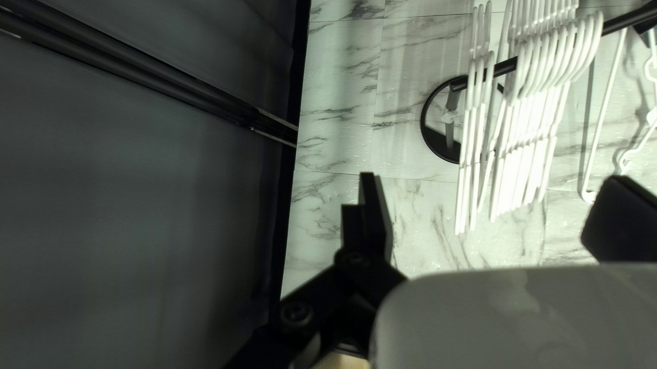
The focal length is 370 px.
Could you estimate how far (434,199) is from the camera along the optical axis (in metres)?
0.681

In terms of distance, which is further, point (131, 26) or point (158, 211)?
point (158, 211)

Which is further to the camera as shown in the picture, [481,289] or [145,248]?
[145,248]

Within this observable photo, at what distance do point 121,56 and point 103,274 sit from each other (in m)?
0.285

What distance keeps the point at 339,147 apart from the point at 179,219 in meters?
0.323

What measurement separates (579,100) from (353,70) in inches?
15.50

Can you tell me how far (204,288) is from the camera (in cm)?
69.2

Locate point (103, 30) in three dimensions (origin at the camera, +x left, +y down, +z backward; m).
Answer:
(0.279, -0.203, -0.464)

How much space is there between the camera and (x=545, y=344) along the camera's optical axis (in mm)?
68

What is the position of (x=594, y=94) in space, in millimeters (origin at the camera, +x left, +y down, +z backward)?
(-432, -163, -610)

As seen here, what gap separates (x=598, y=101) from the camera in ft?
1.994

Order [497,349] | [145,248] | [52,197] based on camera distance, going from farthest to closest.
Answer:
[145,248], [52,197], [497,349]

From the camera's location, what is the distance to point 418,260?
2.244 ft

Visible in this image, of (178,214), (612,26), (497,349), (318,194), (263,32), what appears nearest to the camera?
(497,349)

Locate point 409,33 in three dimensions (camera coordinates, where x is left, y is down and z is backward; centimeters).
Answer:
(-15.2, -30.5, -71.2)

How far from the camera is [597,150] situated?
1.984ft

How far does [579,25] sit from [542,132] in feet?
0.405

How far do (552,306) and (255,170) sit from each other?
807mm

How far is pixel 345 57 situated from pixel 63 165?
1.710ft

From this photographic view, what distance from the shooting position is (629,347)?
6.7 centimetres

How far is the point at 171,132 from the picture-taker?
1.965ft

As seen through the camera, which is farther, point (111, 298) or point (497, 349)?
point (111, 298)

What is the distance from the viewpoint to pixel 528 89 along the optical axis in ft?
1.133
